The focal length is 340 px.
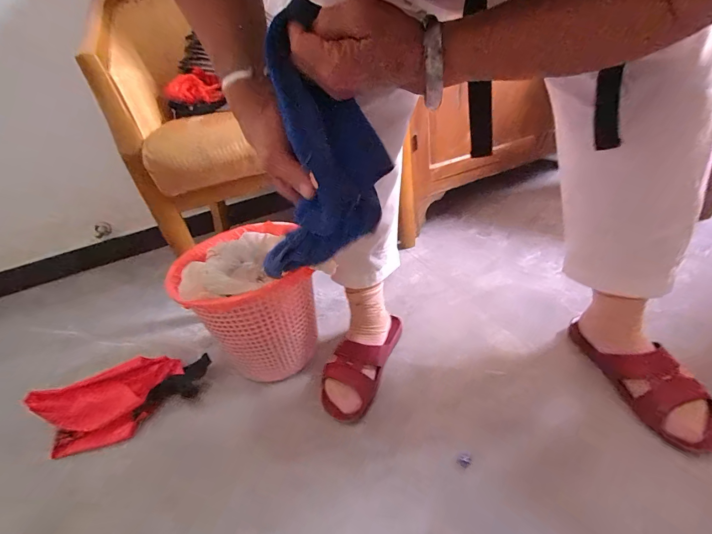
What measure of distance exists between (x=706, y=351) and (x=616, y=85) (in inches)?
22.03

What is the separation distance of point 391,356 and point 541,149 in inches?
33.10

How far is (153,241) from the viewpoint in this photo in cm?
128.0

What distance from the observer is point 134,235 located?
1.249 metres

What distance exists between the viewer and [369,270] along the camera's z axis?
1.906 ft

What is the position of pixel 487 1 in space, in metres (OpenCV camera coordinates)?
(0.114, -0.228, 0.290)

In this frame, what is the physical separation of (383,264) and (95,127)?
1.195 m

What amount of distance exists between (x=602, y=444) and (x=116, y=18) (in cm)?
134.6

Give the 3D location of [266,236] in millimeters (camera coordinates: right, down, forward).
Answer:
(-183, -62, 687)

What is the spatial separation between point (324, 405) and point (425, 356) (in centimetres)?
21.7

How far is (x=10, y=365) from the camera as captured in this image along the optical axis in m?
0.810

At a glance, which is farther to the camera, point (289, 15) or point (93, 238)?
point (93, 238)

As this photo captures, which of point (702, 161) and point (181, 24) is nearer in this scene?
point (702, 161)

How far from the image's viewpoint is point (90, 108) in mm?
1126

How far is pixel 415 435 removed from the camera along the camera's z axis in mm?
526

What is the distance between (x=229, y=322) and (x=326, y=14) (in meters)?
0.434

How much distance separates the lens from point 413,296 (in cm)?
81.8

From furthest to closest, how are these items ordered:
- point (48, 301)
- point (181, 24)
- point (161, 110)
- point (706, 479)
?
point (48, 301)
point (181, 24)
point (161, 110)
point (706, 479)

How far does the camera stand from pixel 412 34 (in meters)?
0.268

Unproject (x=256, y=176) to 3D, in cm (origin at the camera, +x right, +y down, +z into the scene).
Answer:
(-20.3, -18.4, 69.1)

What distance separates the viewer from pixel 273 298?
1.749 ft

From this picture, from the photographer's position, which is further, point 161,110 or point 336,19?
point 161,110

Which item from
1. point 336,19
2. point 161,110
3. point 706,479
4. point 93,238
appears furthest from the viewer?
point 93,238
